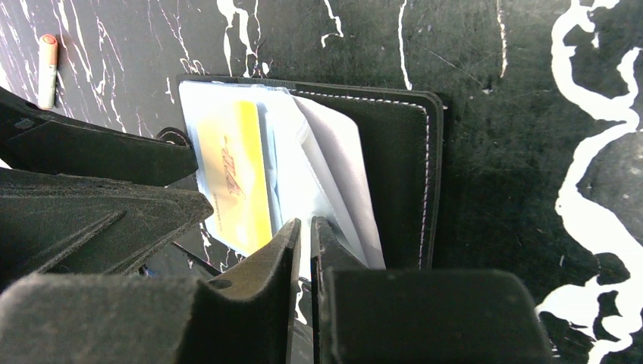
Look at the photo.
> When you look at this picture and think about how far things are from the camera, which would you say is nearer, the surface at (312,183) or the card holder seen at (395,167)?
the card holder seen at (395,167)
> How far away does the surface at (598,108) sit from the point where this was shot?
7.9 cm
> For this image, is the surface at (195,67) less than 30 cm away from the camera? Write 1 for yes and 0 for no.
1
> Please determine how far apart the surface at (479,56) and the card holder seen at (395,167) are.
4.4 cm
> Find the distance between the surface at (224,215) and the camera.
18.8 cm
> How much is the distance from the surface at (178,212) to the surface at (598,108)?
14.8 cm
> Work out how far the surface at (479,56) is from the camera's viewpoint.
9.1 cm
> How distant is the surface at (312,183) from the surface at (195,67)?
9.8 cm
